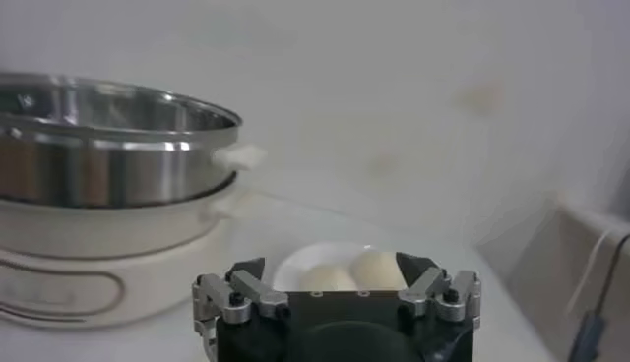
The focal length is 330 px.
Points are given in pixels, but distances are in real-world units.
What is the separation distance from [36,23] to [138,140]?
75.5 centimetres

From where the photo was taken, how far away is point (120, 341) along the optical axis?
33.9cm

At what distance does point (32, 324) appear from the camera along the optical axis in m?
0.324

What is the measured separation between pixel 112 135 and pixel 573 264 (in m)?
0.873

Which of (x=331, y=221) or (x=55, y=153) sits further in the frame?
(x=331, y=221)

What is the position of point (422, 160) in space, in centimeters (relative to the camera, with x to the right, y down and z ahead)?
(23.3, -5.4, 73.1)

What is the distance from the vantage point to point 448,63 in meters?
0.667

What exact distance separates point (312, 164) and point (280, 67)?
0.228 m

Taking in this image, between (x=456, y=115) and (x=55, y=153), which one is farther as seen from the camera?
(x=456, y=115)

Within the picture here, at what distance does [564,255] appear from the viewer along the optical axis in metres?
0.742

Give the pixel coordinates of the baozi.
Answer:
(374,267)

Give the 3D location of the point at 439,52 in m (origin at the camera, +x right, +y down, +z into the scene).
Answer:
(0.247, -0.270, 0.663)

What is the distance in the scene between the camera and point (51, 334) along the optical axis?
0.330 m

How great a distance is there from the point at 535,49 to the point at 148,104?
724 millimetres

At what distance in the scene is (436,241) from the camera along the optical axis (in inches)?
29.60

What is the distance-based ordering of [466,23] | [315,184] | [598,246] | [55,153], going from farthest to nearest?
[315,184] → [466,23] → [598,246] → [55,153]

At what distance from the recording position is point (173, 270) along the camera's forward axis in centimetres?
36.5

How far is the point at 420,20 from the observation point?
0.652 m
